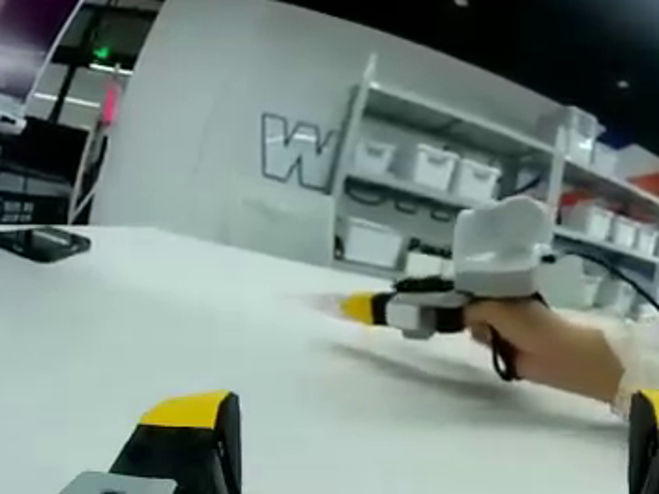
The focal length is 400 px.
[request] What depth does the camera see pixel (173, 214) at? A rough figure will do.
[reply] The camera is 3.08 m from pixel (173, 214).
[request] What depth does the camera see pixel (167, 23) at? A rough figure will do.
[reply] The camera is 3.02 m from pixel (167, 23).
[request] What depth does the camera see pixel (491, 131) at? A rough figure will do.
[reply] The camera is 2.95 m from pixel (491, 131).
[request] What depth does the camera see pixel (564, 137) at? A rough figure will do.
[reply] The camera is 3.18 m from pixel (564, 137).
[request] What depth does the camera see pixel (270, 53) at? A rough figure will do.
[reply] The camera is 3.21 m from pixel (270, 53).
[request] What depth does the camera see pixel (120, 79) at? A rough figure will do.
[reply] The camera is 3.01 m from pixel (120, 79).
